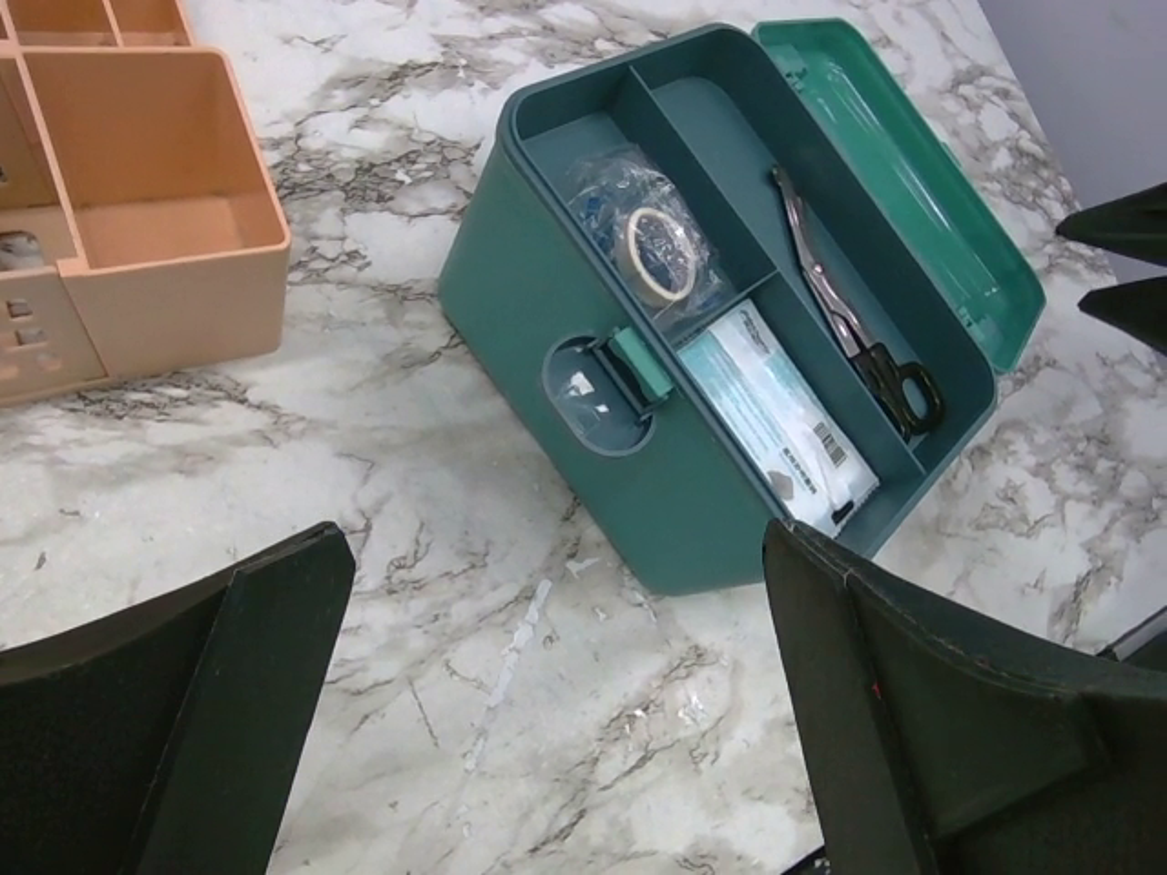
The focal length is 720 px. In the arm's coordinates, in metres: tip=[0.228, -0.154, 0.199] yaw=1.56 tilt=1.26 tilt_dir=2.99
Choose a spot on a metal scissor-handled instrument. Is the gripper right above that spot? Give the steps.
Metal scissor-handled instrument: at (885, 378)
Going straight down, the gripper lands at: (396, 628)
Error right in the picture: about 0.190 m
Error up in the picture: about 0.107 m
Picture right, in the arm's axes = (cos(yaw), sin(yaw)) = (cos(1.56), sin(1.56)) = (0.011, 1.000)
Picture up, in the arm's axes = (-sin(yaw), cos(yaw)) = (-1.000, 0.011)
Move = error right * picture right + error up * picture up = 0.190 * (0.011, 1.000) + 0.107 * (-1.000, 0.011) = (-0.105, 0.191) m
Goal = tip + move = (0.228, -0.154) + (-0.105, 0.191) = (0.123, 0.037) m
Distance to move = sqrt((-0.105)^2 + 0.191^2) = 0.218 m
Lined up (within 0.02 m)? 0.218 >= 0.02, so no
